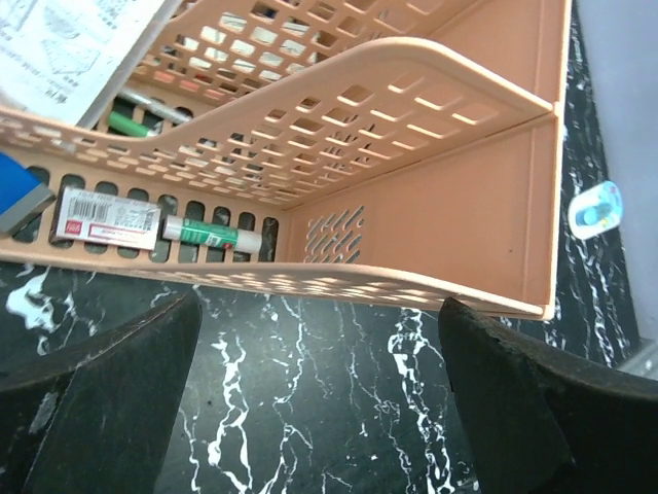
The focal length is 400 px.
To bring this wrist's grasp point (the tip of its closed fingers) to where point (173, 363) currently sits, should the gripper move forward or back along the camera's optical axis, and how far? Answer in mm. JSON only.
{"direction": "back", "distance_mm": 26}

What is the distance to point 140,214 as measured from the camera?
1.070 ft

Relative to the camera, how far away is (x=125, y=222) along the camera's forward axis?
1.051 ft

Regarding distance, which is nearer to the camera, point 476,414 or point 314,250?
point 476,414

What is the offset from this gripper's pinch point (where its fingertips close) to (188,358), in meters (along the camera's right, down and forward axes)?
(-0.044, 0.019, -0.011)

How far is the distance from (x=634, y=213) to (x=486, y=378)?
80.4 cm

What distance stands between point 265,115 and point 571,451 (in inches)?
6.82

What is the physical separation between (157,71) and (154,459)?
310 mm

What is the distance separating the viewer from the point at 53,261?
0.298 metres

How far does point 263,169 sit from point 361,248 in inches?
3.40

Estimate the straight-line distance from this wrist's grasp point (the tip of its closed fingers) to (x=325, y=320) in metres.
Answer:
0.273

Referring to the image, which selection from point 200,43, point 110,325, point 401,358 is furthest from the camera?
point 401,358

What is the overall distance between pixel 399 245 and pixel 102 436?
0.183m

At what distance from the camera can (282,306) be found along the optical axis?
39.4cm

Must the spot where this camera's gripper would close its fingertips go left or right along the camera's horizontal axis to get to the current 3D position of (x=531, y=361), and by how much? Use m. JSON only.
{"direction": "right", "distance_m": 0.046}

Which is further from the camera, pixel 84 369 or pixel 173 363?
pixel 173 363

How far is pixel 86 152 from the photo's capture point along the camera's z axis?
279 mm

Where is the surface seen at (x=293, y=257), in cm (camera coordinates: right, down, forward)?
(-2.6, 0.7, 37.1)

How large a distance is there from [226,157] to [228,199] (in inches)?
3.90

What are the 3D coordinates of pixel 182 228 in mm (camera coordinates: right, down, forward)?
(-117, -17, 339)

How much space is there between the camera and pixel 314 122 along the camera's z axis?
21.4 cm

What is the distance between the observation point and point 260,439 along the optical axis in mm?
377

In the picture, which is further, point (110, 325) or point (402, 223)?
point (110, 325)

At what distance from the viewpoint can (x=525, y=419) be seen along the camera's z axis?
0.276 feet

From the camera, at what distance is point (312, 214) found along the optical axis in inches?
13.62

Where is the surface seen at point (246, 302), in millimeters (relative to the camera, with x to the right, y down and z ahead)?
(-70, 49, 377)

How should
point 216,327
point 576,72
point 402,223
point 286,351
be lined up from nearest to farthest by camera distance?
1. point 402,223
2. point 216,327
3. point 286,351
4. point 576,72
